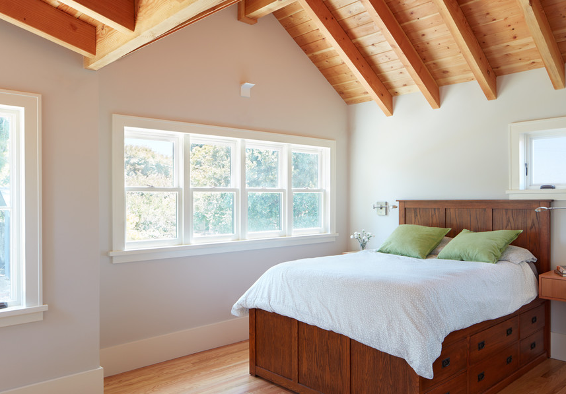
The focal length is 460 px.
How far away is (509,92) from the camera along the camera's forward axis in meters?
4.16

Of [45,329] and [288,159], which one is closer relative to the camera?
[45,329]

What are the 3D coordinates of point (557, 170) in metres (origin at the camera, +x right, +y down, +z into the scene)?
(2.40, -0.23, 3.98)

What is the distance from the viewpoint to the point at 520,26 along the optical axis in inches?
146

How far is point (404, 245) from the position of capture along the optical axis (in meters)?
4.12

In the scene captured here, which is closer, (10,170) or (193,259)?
(10,170)

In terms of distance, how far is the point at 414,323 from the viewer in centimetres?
248

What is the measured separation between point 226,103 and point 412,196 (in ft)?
7.15

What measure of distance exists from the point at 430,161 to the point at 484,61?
3.63 ft

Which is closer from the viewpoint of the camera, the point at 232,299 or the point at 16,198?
the point at 16,198

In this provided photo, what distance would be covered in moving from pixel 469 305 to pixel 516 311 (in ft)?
2.76

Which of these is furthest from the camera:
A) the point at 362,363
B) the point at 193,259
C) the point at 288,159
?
the point at 288,159

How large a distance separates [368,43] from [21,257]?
352cm

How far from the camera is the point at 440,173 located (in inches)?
183

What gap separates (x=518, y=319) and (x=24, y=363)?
3.40 m

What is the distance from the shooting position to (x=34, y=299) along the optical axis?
9.29 ft

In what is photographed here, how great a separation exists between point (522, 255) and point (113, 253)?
3258 millimetres

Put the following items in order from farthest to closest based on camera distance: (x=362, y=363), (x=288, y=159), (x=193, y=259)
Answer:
1. (x=288, y=159)
2. (x=193, y=259)
3. (x=362, y=363)

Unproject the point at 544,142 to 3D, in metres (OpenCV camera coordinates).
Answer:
(2.34, -0.48, 4.06)

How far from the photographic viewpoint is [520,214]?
4020 mm

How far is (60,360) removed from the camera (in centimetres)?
294

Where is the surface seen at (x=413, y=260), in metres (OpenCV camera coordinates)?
(1.09, 0.53, 3.79)

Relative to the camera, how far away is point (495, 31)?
3842mm
